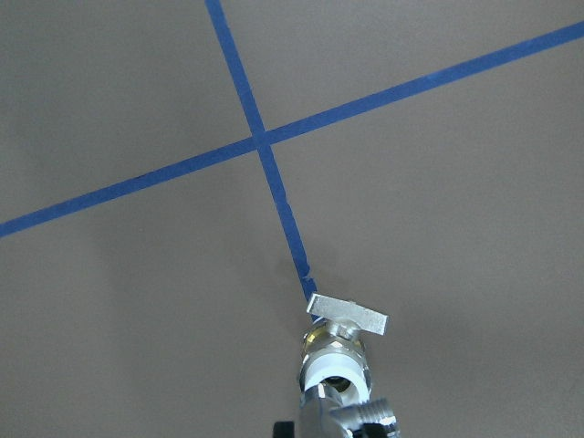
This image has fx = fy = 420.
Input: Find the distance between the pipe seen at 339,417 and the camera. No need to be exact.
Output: 16 centimeters
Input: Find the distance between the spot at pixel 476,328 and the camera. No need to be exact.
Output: 30 centimeters
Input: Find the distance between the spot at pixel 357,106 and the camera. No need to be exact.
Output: 29 centimeters
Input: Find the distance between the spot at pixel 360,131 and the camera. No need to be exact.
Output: 30 centimeters
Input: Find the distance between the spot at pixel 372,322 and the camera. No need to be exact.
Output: 26 centimeters
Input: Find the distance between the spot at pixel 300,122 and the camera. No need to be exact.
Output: 30 centimeters
